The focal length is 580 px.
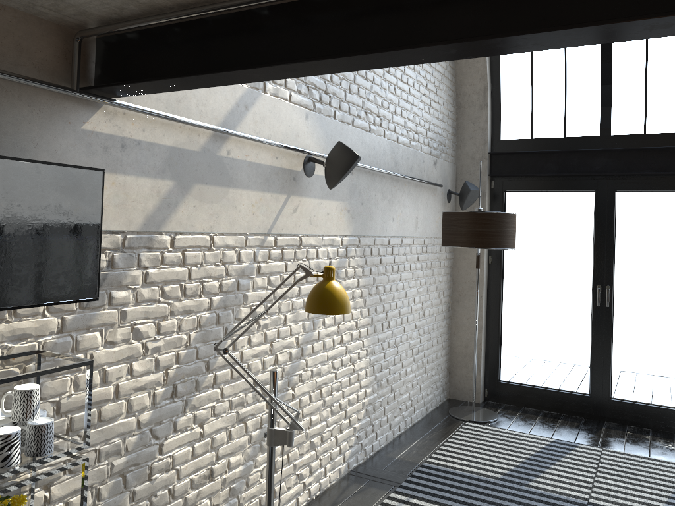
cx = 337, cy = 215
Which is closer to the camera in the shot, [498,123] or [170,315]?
[170,315]

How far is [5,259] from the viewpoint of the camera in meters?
1.59

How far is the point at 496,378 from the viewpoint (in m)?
6.15

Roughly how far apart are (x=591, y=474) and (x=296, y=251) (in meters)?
2.85

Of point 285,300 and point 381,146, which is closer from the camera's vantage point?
point 285,300

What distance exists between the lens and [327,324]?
12.8 feet

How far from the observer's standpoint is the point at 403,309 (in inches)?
200

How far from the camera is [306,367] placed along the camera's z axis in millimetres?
3696

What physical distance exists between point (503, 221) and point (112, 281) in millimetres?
2842

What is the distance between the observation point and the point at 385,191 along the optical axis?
4695 millimetres

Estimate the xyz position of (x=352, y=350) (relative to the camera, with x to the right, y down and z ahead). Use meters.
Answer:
(0.11, 0.98, 4.24)

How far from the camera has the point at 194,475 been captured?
2814 millimetres

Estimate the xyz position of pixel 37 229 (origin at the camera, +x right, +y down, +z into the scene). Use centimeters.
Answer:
(-86, 4, 166)

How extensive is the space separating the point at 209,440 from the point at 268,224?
1164 mm

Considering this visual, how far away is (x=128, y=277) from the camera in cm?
243

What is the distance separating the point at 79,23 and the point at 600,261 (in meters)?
5.16

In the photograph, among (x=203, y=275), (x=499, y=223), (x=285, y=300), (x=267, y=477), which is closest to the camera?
(x=267, y=477)

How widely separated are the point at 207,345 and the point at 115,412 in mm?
579

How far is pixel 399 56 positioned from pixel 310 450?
115 inches

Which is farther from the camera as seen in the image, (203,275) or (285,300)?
(285,300)

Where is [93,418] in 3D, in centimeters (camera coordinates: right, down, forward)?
(-96, 80, 230)

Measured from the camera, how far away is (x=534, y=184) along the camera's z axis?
19.8ft

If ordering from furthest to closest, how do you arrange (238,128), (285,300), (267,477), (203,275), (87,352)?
1. (285,300)
2. (238,128)
3. (203,275)
4. (267,477)
5. (87,352)
